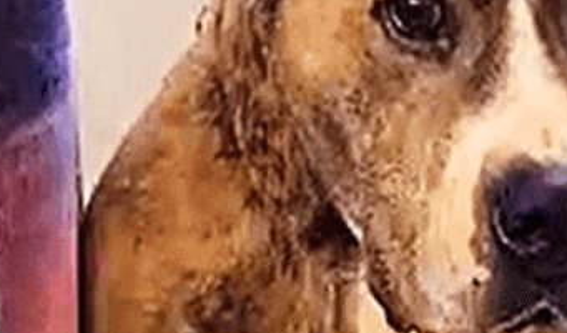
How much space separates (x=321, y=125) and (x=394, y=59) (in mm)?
63

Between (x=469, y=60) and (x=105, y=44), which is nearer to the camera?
(x=469, y=60)

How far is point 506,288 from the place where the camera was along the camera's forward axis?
1396mm

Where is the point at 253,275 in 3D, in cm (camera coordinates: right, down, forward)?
(-2, 6, 156)

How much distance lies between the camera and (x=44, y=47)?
4.95ft

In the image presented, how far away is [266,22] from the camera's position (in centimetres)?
151

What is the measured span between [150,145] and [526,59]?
0.25m

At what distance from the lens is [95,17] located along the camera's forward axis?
210 cm

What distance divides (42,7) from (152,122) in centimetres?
11

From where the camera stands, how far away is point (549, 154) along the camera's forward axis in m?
1.38

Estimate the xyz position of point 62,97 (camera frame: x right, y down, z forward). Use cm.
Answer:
(-11, -4, 153)

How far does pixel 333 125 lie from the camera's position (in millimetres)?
1470

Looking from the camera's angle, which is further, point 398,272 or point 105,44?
point 105,44

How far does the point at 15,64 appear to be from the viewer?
1499 mm

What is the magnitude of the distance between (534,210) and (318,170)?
0.17 metres

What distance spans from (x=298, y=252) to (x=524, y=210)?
216mm

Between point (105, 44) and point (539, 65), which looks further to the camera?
point (105, 44)

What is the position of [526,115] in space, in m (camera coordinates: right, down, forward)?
(0.11, -0.02, 1.40)

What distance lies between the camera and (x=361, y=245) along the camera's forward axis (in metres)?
1.51

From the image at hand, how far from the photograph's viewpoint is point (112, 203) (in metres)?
1.58

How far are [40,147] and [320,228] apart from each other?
0.50 ft
